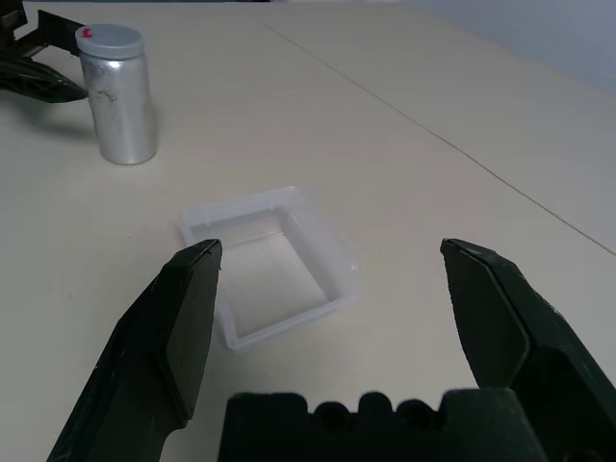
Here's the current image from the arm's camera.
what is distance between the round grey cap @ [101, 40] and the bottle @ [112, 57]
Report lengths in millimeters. 14 millimeters.
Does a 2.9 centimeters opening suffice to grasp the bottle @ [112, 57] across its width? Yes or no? No.
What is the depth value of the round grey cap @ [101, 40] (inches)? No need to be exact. 12 inches.
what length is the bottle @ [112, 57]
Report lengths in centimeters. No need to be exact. 12 centimeters.
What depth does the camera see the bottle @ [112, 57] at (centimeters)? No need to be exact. 31 centimeters.
